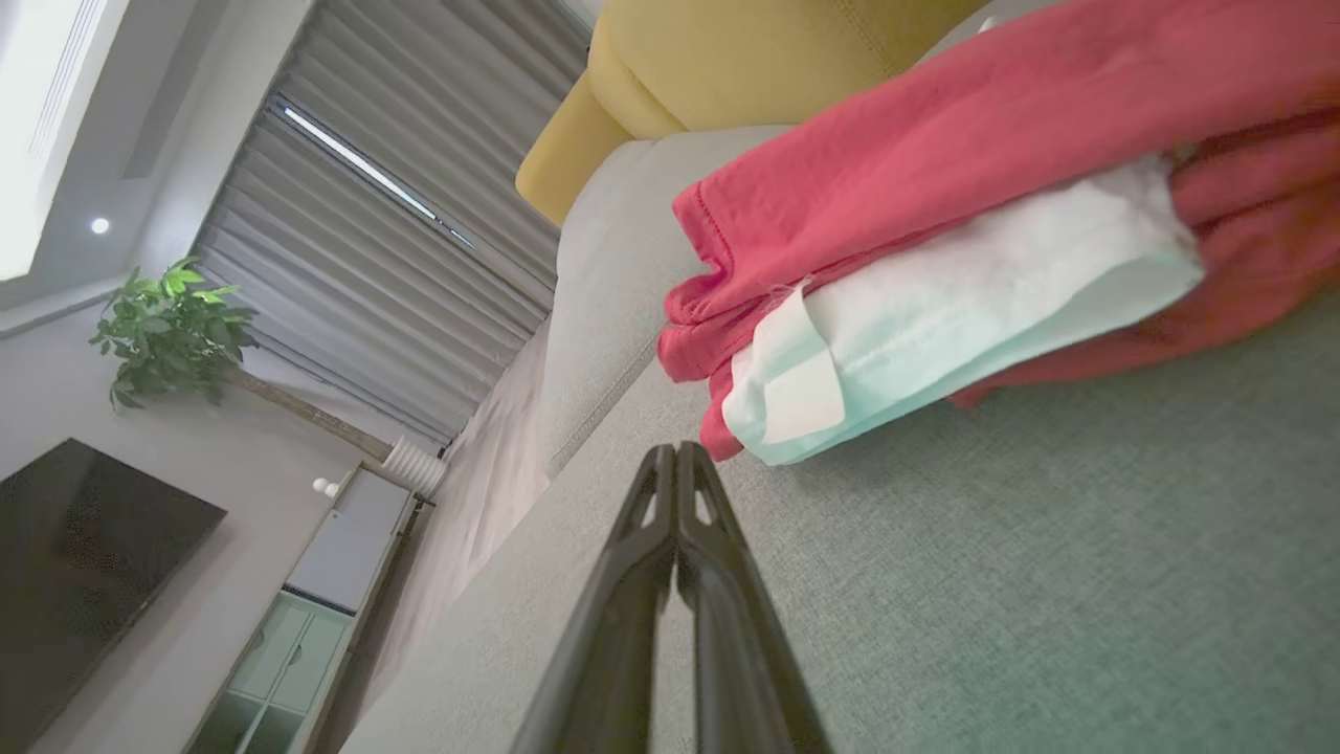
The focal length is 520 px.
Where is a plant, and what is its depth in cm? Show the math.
Location: (172, 329)
Edges: (168, 268), (175, 394)
Span in the image = √((175 - 168)² + (394 - 268)²) = 126 px
Actual span ≈ 68.1 cm
Distance = focal length × actual span / span in the image = 520 × 68.1 / 126 = 281.0 cm
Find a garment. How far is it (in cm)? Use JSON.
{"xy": [942, 178], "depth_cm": 14.4}
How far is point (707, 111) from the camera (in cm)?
103.8
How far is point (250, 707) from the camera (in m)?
1.730
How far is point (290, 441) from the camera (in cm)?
309.3
